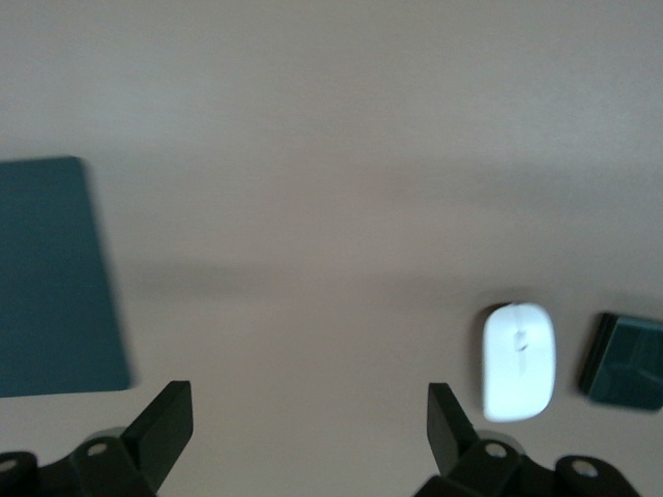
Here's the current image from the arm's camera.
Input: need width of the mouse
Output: 2.3 inches
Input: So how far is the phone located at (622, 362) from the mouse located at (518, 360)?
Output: 4.0 inches
